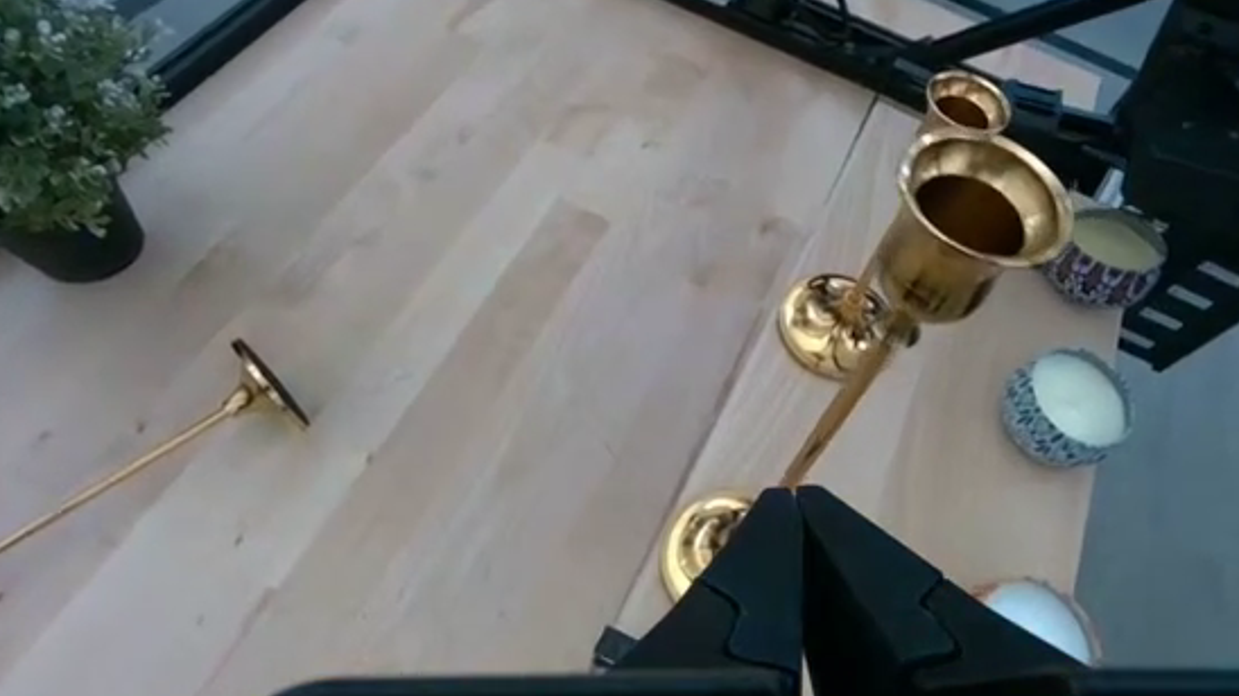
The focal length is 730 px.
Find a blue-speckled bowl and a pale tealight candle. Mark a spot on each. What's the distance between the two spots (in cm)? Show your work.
Blue-speckled bowl: pixel (1036, 435), depth ≈ 37.3 cm
Pale tealight candle: pixel (1081, 403), depth ≈ 38.8 cm
Gap across the image ≈ 3.5 cm
Depth gap = 38.8 − 37.3 = 1.5 cm
Total distance = √(gap across the image² + depth gap²) = √(3.5² + 1.5²) = 3.8 cm
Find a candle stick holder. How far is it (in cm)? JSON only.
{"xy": [256, 380], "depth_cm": 43.1}
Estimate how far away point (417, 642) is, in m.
0.43
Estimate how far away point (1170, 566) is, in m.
1.48
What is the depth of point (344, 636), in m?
0.42
